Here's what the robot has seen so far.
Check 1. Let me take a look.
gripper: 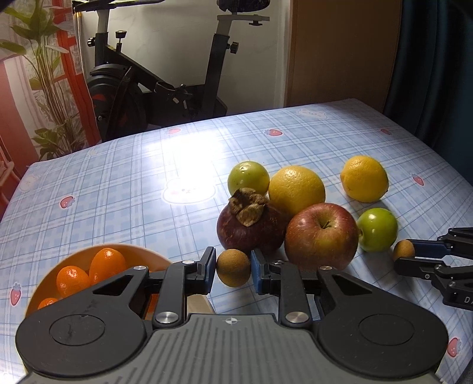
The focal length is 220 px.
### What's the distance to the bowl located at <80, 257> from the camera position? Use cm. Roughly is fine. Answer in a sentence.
Its depth is about 17 centimeters.

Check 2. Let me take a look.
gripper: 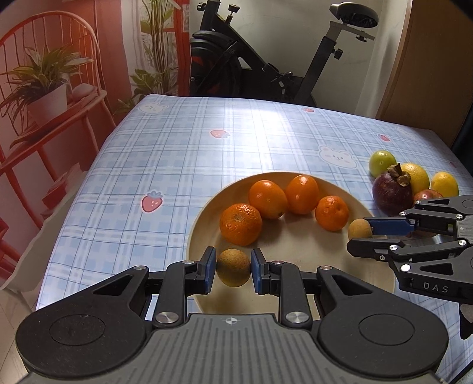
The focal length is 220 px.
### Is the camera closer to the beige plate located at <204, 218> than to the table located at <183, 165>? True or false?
True

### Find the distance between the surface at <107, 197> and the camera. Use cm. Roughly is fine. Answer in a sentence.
I'd say 24 centimeters.

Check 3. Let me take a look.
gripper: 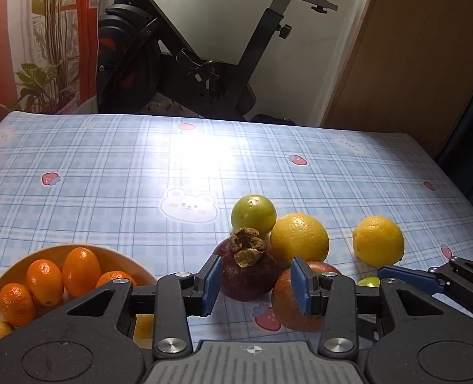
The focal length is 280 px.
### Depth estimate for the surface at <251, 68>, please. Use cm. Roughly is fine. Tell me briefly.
92 centimeters, roughly.

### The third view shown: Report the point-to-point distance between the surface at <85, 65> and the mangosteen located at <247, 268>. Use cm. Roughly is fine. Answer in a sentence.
The distance is about 103 centimeters.

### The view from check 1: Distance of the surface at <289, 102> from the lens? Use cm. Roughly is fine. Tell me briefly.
Estimated at 58 centimeters.

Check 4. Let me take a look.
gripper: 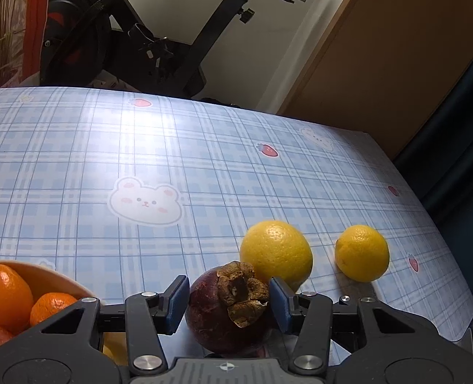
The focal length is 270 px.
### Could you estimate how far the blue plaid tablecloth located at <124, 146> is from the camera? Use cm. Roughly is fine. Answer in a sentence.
I'd say 27 centimeters.

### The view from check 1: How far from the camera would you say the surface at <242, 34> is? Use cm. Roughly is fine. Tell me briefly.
90 centimeters.

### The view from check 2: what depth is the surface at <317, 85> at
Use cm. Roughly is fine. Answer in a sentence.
That's 112 centimeters.

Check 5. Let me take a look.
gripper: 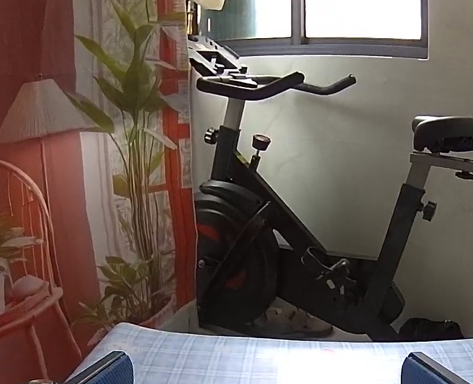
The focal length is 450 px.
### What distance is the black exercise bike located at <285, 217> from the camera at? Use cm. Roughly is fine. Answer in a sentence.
I'd say 132 centimeters.

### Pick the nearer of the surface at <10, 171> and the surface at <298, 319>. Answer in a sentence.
The surface at <10, 171> is the nearer one.

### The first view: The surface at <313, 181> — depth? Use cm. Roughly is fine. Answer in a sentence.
It's about 20 centimeters away.

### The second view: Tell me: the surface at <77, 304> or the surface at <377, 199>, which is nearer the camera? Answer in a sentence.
The surface at <77, 304> is closest.

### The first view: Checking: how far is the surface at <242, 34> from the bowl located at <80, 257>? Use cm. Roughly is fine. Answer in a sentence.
That's roughly 118 centimeters.

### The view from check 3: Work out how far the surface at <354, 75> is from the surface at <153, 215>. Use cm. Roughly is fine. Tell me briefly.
Close to 52 centimeters.

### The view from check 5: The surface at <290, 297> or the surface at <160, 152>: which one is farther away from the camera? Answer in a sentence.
The surface at <290, 297> is the more distant one.

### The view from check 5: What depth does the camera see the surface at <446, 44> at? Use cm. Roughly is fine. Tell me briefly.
Approximately 123 centimeters.

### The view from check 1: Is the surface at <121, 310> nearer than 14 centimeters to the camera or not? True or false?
True

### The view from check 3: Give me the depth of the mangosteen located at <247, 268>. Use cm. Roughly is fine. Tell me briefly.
Approximately 22 centimeters.

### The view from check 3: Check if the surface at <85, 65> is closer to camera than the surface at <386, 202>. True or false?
False

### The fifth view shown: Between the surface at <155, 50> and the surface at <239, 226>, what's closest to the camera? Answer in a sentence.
The nearer one is the surface at <155, 50>.

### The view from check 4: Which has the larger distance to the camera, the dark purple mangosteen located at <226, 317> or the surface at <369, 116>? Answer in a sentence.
The surface at <369, 116> sits farther back.

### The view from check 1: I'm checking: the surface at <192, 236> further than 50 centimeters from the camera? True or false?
False

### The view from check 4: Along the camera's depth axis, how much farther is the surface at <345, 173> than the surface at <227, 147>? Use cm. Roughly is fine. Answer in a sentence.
It's 8 centimeters farther away.

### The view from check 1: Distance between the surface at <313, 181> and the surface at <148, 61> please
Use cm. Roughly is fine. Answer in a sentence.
They're about 125 centimeters apart.

